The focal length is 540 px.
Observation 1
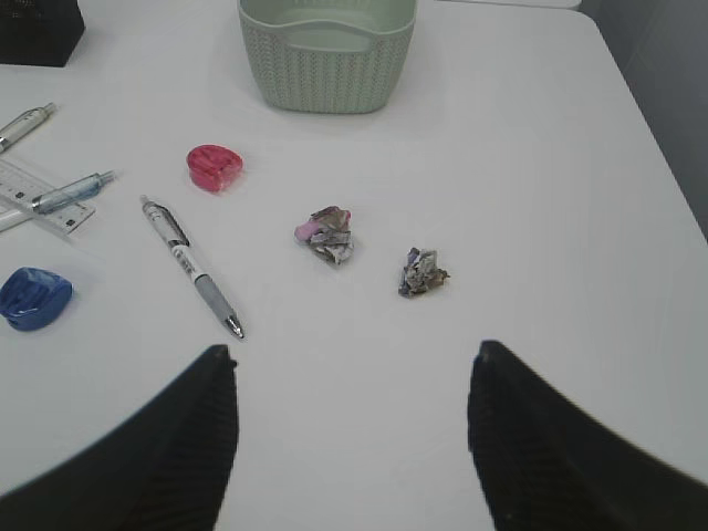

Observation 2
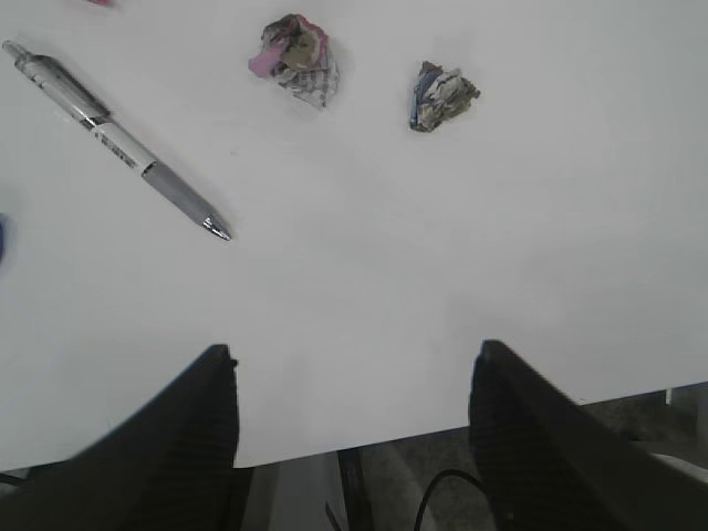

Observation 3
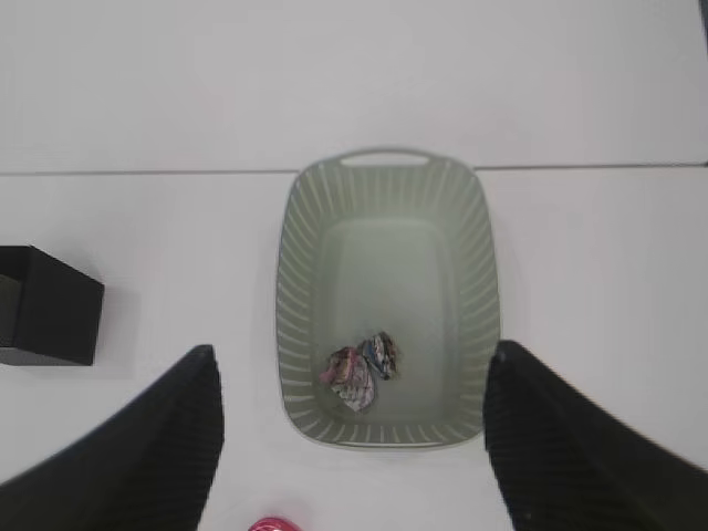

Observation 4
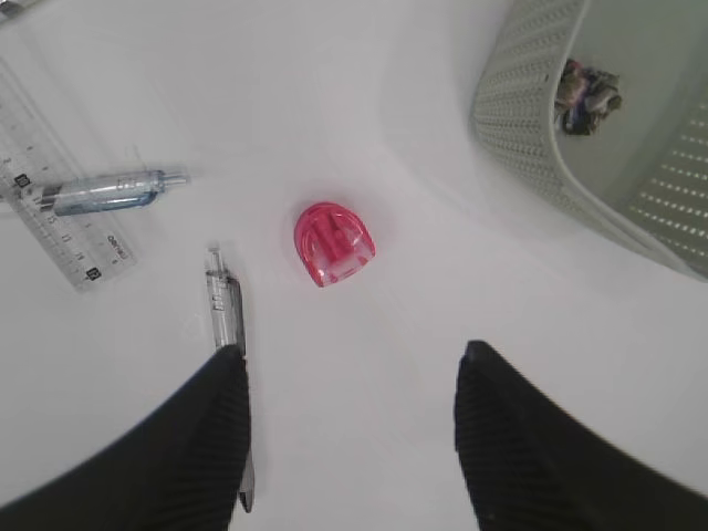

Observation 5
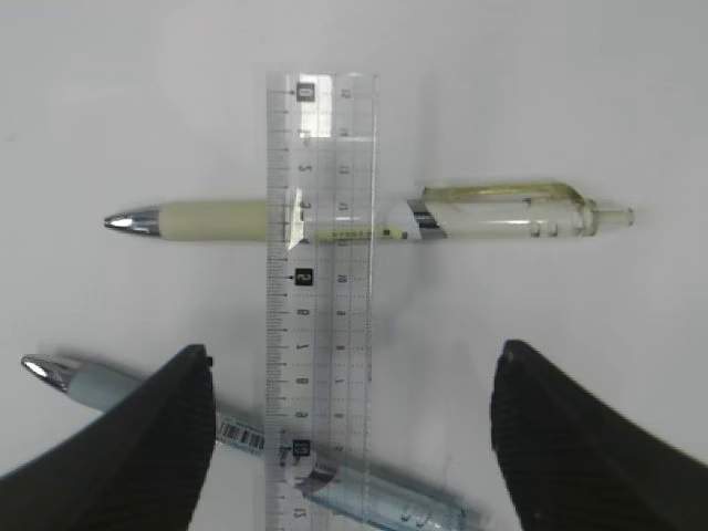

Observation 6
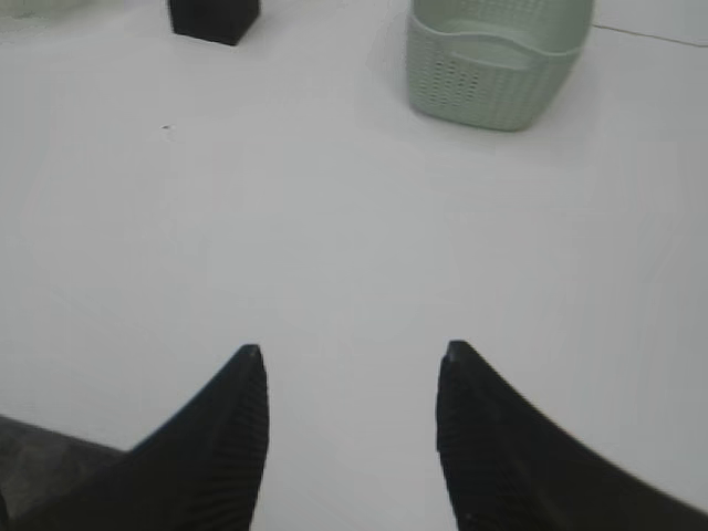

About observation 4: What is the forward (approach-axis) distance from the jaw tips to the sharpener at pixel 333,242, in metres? 0.153 m along the approach axis.
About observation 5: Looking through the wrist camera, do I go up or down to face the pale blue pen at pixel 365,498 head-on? In the picture, down.
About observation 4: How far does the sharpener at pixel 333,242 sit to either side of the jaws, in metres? Something like 0.006 m to the left.
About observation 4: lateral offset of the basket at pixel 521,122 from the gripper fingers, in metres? Best guess: 0.074 m to the right.
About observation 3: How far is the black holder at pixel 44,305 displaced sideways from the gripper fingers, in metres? Best guess: 0.232 m to the left.
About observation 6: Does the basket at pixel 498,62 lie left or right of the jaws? Hmm, right.
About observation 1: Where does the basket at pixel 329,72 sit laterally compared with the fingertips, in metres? 0.011 m to the left.
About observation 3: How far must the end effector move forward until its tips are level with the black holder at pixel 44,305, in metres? The black holder at pixel 44,305: 0.272 m.
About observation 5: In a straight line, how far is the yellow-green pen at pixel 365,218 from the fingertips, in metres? Around 0.045 m, I'd say.
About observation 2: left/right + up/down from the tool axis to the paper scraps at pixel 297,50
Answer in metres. 0.022 m to the left and 0.051 m up to line up with the paper scraps at pixel 297,50.
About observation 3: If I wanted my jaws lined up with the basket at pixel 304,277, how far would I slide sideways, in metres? Should be 0.034 m to the left.
